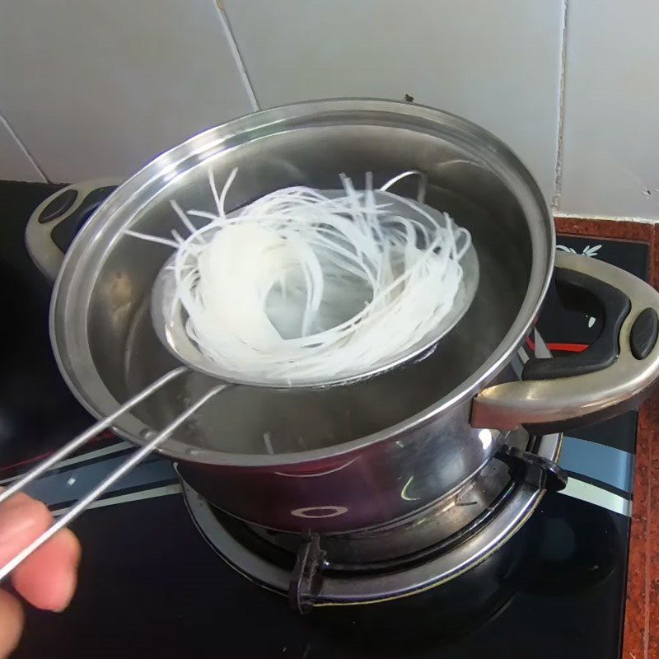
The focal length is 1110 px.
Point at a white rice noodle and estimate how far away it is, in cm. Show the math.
Location: (313, 281)
Opposite edges: (177, 291), (461, 268)
Size in the image = sqrt((461 - 177)**2 + (291 - 268)**2) = 285 px
Physical size ~ 12.2 cm
Depth = focal length * physical size / size in the image = 1110 * 12.2 / 285 = 47.5 cm
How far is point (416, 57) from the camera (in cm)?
50.8
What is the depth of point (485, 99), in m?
0.515
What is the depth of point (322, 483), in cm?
39.7
